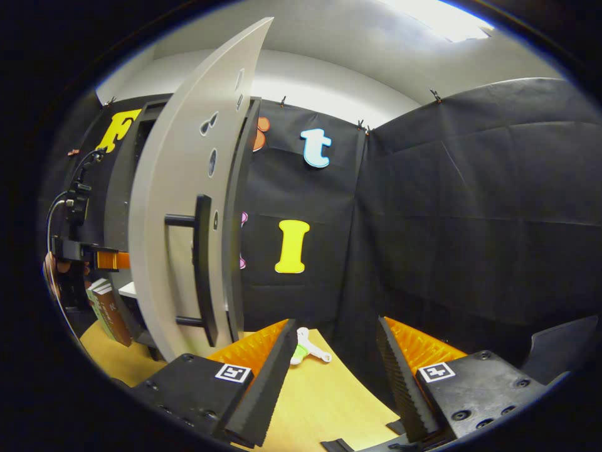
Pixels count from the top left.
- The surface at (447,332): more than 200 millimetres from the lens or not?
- Yes.
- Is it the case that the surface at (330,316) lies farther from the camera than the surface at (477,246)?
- Yes.
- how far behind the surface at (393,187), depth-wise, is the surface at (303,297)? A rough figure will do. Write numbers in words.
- One hundred ninety-seven millimetres.
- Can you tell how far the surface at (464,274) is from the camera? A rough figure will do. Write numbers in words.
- Four hundred seventy-six millimetres.
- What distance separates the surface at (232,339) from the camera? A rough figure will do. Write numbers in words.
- Four hundred thirty millimetres.
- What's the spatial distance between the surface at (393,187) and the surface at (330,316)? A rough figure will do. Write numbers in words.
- Nine hundred nineteen millimetres.
